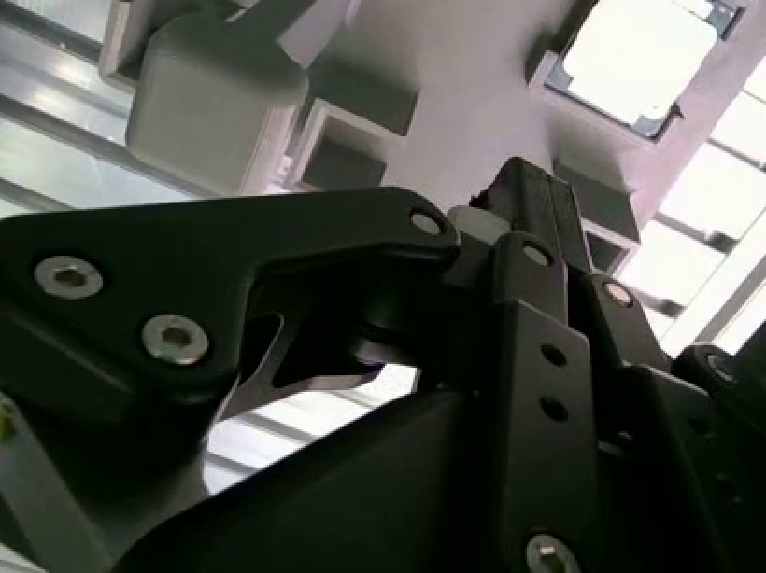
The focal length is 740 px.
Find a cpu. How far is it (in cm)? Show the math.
Pixel: (639, 53)
Endpoints: (588, 16), (692, 75)
Size in the image = √((692 − 588)² + (75 − 16)²) = 120 px
Real size ≈ 4.3 cm
Depth = focal length × real size ÷ size in the image = 740 × 4.3 ÷ 120 = 26.5 cm
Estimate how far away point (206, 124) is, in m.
0.142
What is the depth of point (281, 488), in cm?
6.9
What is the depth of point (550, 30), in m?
0.269
